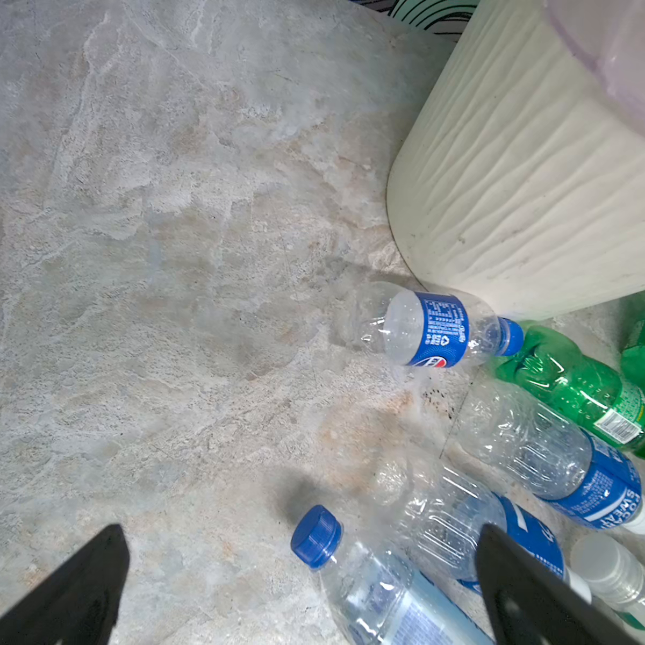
[request] An instruction says 'move ___ from the green bottle at <579, 386> to reach the blue-labelled bottle at <389, 608>' in the camera's view. Which word would make it wrong, right or left?
[reply] Right.
[request] Assuming the lens faces north, is the green bottle at <579, 386> east or west of the blue-labelled bottle at <389, 608>?
[reply] East.
[request] Reading the image line by line, starting at the top like a page of text, which of the green bottle at <579, 386> or the blue-labelled bottle at <389, 608> comes earlier?
[reply] The green bottle.
